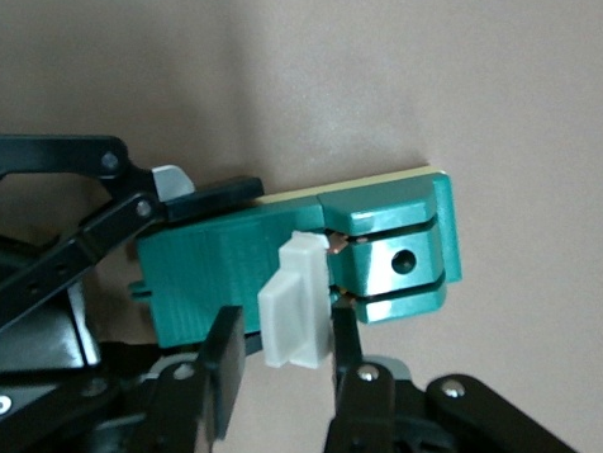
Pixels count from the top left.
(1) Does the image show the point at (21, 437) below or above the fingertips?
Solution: below
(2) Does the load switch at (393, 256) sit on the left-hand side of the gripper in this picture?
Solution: no
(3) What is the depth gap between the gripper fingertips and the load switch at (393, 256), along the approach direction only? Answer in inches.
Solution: 0.3 inches
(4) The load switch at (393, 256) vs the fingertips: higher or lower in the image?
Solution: higher
